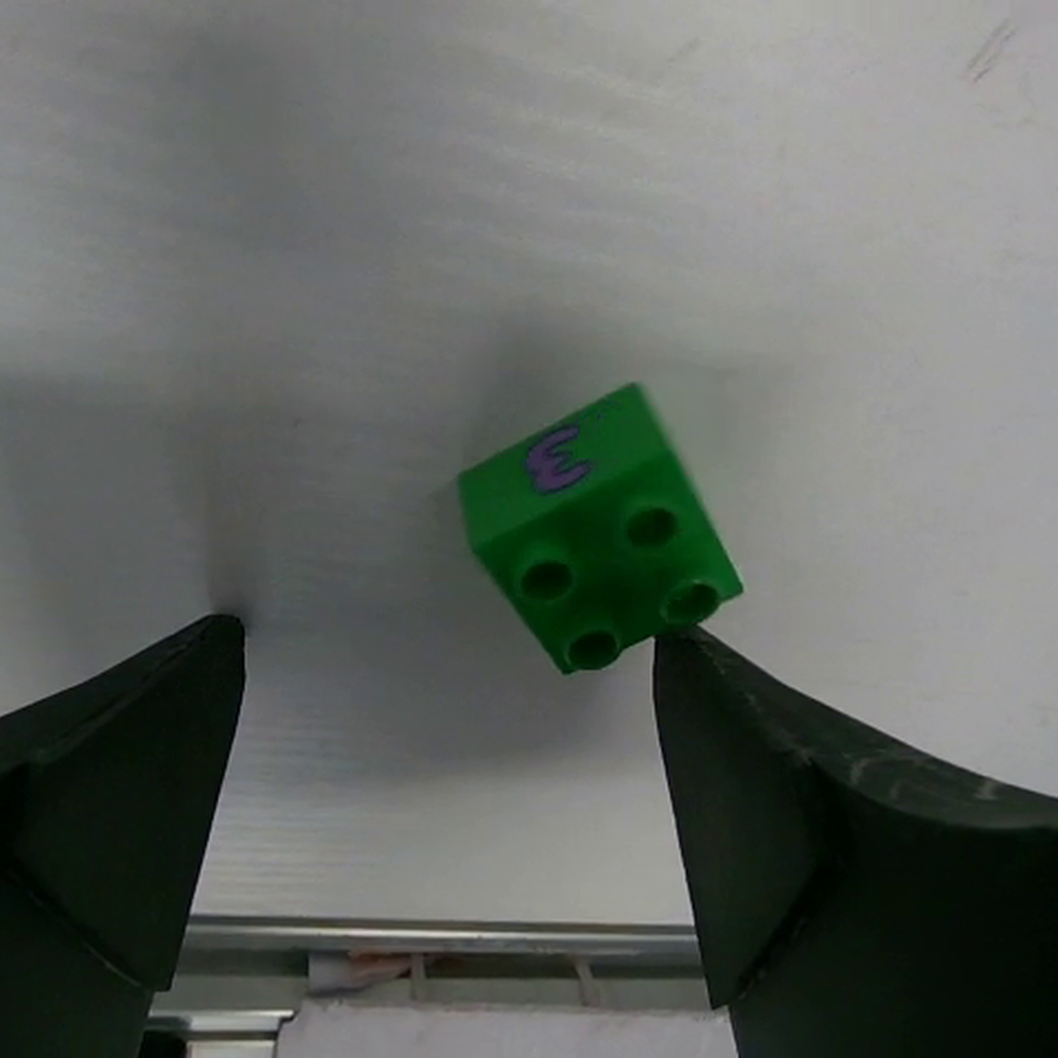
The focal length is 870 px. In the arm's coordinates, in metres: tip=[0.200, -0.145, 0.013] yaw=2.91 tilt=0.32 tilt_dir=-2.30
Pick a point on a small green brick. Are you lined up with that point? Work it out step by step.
Small green brick: at (587, 523)
Going straight down, the gripper lands at: (441, 618)
Error right in the picture: about 0.019 m
Error up in the picture: about 0.032 m
Picture right, in the arm's axes = (cos(yaw), sin(yaw)) = (cos(2.91), sin(2.91)) = (-0.973, 0.230)
Picture up, in the arm's axes = (-sin(yaw), cos(yaw)) = (-0.230, -0.973)
Move = error right * picture right + error up * picture up = 0.019 * (-0.973, 0.230) + 0.032 * (-0.230, -0.973) = (-0.026, -0.027) m
Goal = tip + move = (0.200, -0.145) + (-0.026, -0.027) = (0.174, -0.172) m
Length of the move = sqrt((-0.026)^2 + (-0.027)^2) = 0.037 m
Lined up (within 0.02 m)? 0.037 >= 0.02, so no
